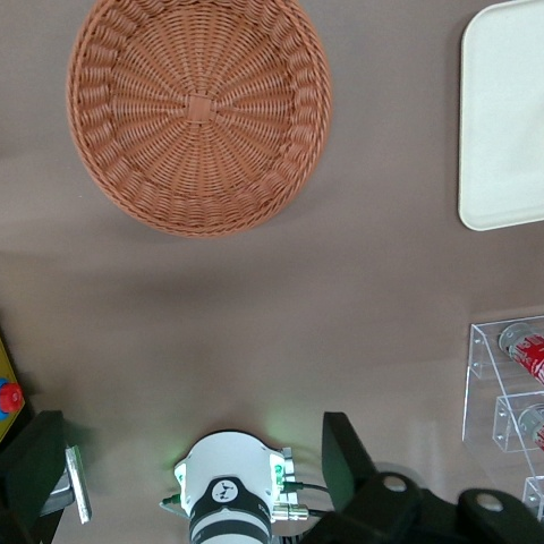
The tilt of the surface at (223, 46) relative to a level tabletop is 2°.
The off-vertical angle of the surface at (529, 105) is 90°.
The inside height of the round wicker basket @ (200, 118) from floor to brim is 4.3 centimeters.
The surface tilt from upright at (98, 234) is 90°.
